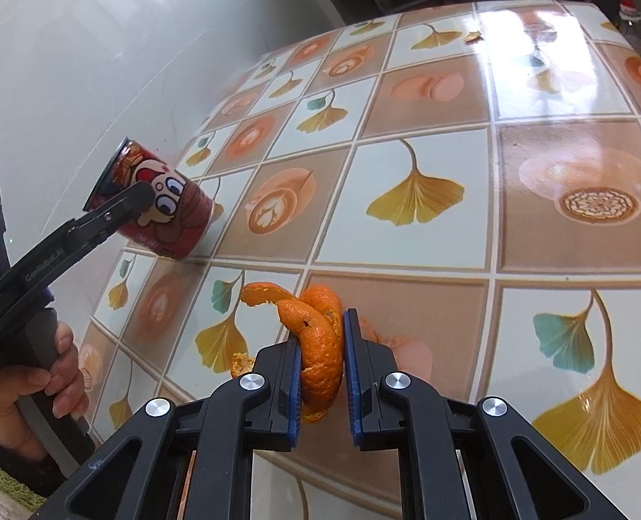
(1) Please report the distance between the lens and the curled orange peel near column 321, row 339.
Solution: About 99 mm.
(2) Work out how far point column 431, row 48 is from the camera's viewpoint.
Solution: About 222 mm.
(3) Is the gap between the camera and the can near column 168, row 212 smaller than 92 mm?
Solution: No.
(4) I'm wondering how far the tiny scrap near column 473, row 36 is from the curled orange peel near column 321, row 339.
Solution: About 280 mm.
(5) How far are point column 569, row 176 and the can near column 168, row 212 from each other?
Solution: About 238 mm.
